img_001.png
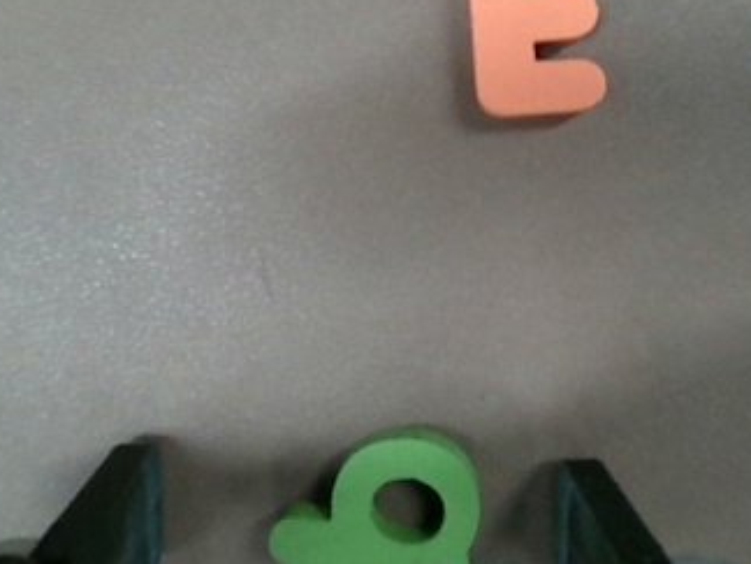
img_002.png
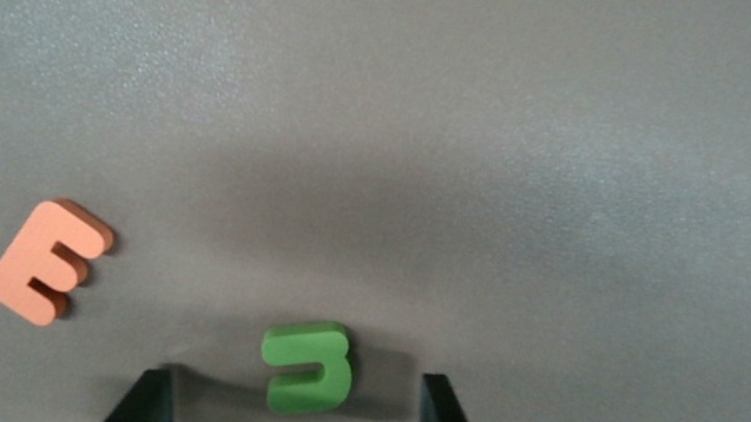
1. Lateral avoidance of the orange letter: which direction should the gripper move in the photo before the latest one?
left
